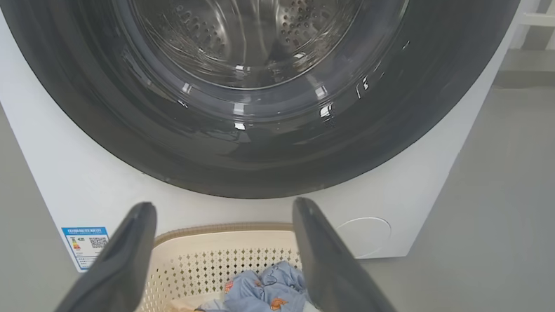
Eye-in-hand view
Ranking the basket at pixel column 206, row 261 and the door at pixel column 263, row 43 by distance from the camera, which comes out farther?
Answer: basket
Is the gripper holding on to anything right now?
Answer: No, it appears empty.
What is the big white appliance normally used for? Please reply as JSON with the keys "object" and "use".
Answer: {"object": "washing machine", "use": "washing clothes and other laundry"}
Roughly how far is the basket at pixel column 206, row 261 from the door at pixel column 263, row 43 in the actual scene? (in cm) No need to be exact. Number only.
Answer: 33
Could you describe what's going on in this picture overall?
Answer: A white front-loading washing machine with a large dark round door fills most of the view. Below it is a cream-coloured perforated basket with some blue fabric with orange patches inside. Two dark gripper fingers reach in from the bottom of the picture, and the surroundings are plain grey.
